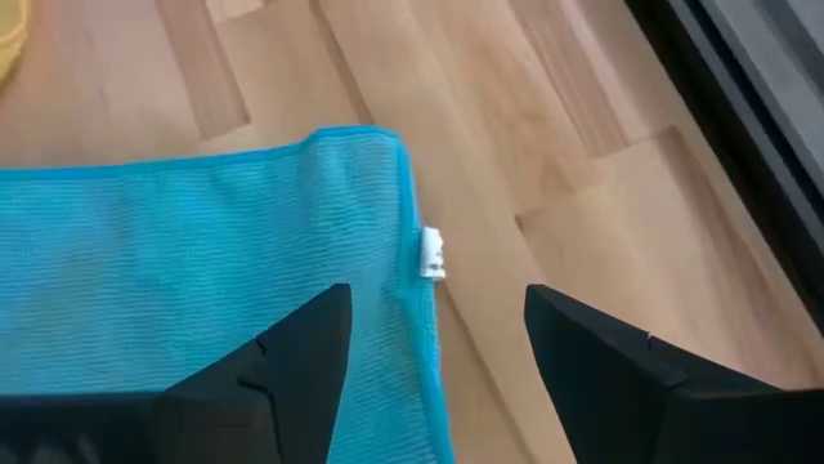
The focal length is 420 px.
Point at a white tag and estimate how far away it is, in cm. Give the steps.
Position in the image: (433, 253)
Edges: (432, 227), (432, 280)
Apparent span = 280 - 227 = 53 px
True span: about 2.1 cm
Distance = focal length * true span / apparent span = 420 * 2.1 / 53 = 16.6 cm
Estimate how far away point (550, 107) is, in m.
0.191
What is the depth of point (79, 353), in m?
0.161
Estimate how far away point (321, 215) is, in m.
0.164
